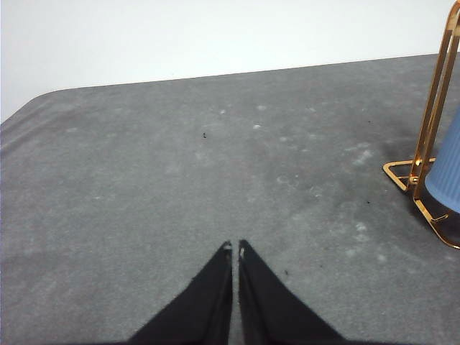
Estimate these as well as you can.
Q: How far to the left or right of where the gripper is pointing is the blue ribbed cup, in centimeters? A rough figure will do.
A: right by 14
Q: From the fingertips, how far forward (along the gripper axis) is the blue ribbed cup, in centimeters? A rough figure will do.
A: 11
